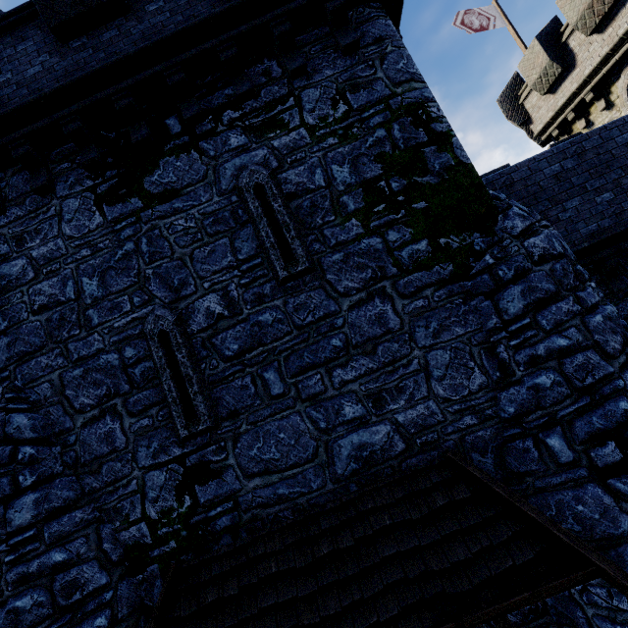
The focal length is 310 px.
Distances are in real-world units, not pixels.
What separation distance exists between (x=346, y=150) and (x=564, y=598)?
22.9ft

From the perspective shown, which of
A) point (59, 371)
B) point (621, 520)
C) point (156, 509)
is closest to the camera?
point (621, 520)

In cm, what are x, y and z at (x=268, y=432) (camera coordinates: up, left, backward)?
(-180, 69, -477)

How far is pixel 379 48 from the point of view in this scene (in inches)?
217

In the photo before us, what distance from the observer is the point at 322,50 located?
5602mm

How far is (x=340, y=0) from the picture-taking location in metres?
5.29

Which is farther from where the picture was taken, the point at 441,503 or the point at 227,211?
the point at 227,211

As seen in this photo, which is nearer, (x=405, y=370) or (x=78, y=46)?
(x=405, y=370)

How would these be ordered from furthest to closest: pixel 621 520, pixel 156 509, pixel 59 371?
pixel 59 371 > pixel 156 509 > pixel 621 520

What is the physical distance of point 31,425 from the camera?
500 cm

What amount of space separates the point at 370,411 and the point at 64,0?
8328 mm

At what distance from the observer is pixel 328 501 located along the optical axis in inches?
179

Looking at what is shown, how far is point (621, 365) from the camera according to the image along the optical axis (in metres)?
4.27

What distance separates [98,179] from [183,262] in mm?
2323

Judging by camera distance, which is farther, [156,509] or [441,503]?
[156,509]

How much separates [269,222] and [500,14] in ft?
63.3

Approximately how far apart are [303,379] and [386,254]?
2346 mm

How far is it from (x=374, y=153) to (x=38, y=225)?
606cm

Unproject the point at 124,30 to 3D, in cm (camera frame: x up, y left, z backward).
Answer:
(492, 330, -546)

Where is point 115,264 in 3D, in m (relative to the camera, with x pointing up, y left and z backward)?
(0.85, 3.41, -5.39)

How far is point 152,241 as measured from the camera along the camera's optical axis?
5.39m

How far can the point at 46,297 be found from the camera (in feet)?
17.8

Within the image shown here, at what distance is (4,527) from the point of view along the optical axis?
175 inches
